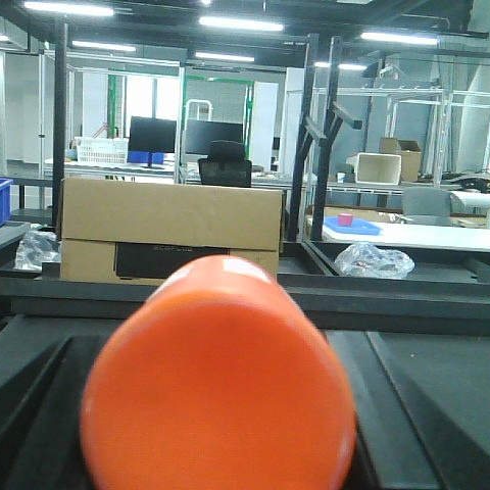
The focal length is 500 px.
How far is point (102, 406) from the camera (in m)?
0.080
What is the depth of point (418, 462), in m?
0.071
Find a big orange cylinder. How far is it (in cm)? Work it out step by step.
Location: (217, 390)
Endpoints: (91, 373), (344, 373)
Span in pixels = 344 - 91 = 253 px
Actual span: about 4.1 cm
Distance from the camera = focal length * actual span / span in pixels = 500 * 4.1 / 253 = 8.1 cm
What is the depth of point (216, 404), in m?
0.079
